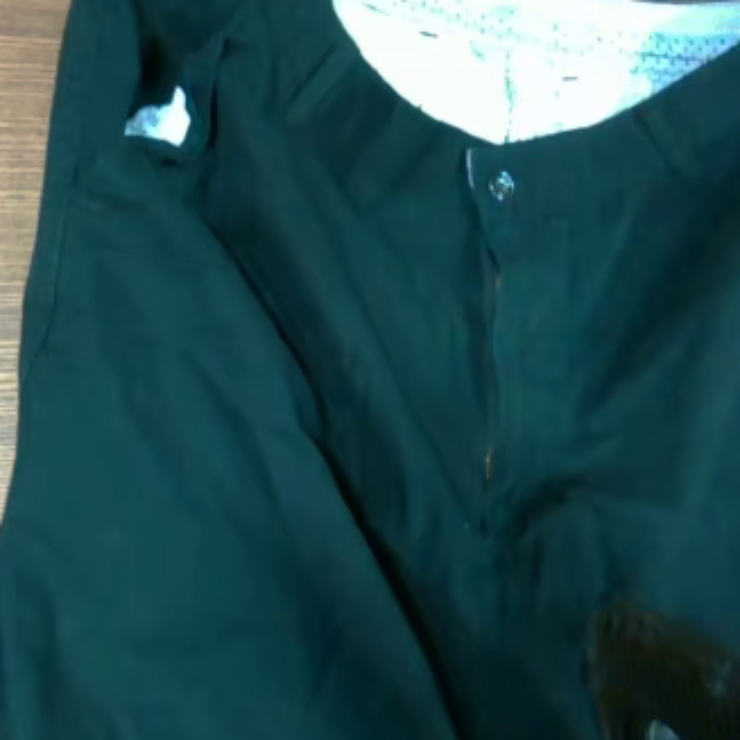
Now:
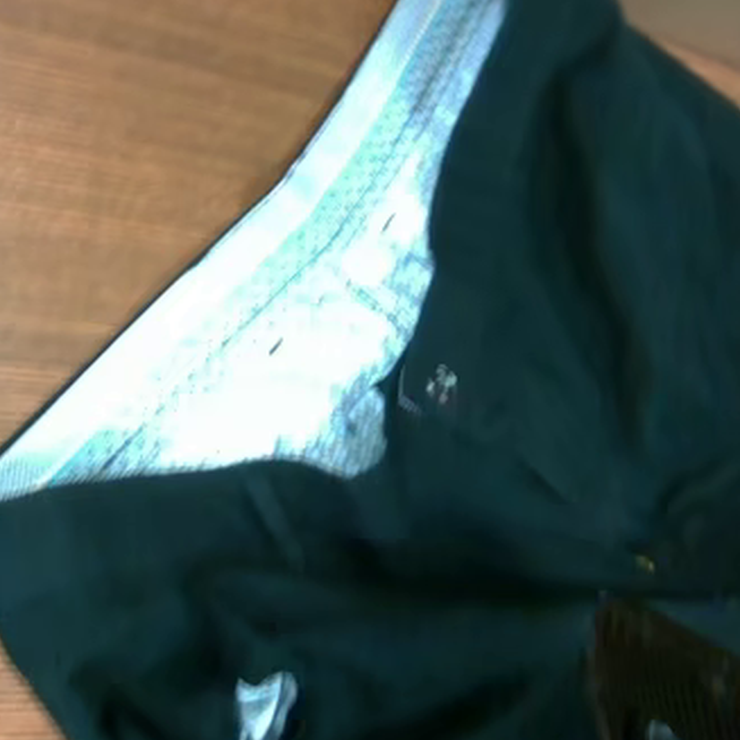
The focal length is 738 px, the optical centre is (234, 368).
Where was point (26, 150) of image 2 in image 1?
out of view
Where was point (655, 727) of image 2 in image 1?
on the gripper
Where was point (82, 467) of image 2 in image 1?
hidden
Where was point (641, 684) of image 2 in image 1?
on the gripper
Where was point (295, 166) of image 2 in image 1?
hidden
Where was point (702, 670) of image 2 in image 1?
on the gripper
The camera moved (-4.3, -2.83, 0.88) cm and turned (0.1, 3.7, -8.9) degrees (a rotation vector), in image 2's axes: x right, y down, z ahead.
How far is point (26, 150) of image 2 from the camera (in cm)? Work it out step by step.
Match in image 1: out of view, so can't triangulate
Depth ~ 29.8 cm
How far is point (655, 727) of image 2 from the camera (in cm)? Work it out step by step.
Match in image 1: it moves with the camera, so can't triangulate
Depth ~ 8.1 cm
